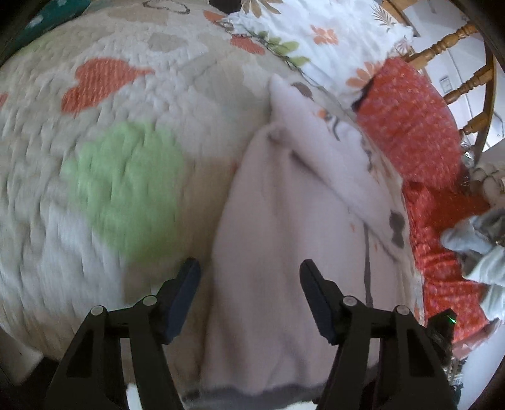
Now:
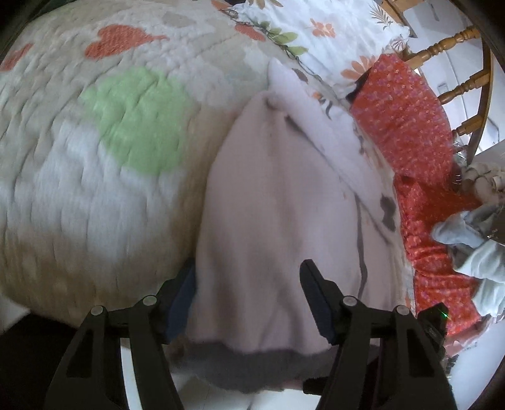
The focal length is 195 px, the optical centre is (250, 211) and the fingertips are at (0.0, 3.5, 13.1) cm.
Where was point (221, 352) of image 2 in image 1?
[232, 395]
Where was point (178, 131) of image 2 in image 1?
[172, 203]
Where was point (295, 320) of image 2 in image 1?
[300, 362]
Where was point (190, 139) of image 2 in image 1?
[187, 209]
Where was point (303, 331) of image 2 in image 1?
[307, 370]
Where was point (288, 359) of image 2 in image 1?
[294, 392]
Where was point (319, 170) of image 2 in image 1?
[326, 208]
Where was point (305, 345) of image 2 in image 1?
[309, 380]
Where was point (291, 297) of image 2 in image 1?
[295, 345]
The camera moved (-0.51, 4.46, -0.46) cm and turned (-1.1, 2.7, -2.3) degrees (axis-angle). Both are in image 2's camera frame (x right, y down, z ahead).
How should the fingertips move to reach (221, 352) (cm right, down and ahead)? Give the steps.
In image 1: (232, 395)
Lens distortion: too large to triangulate
Depth by eye ≈ 10.5 cm
Right of the camera ≈ -2.0 cm
Down from the camera ≈ 9.5 cm
Offset = (right, down, depth) - fingertips = (-2.0, 9.5, 10.5) - (0.0, 3.5, 13.1) = (-2.0, 6.0, -2.6) cm
Is that point where the fingertips would close? no
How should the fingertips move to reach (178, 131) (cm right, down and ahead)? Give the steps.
In image 1: (172, 203)
Lens distortion: too large to triangulate
Depth by eye ≈ 11.6 cm
Right of the camera ≈ -4.8 cm
Down from the camera ≈ -5.3 cm
Offset = (right, down, depth) - fingertips = (-4.8, -5.3, 11.6) - (0.0, 3.5, 13.1) = (-4.8, -8.8, -1.5) cm
Is that point where the fingertips would close? no
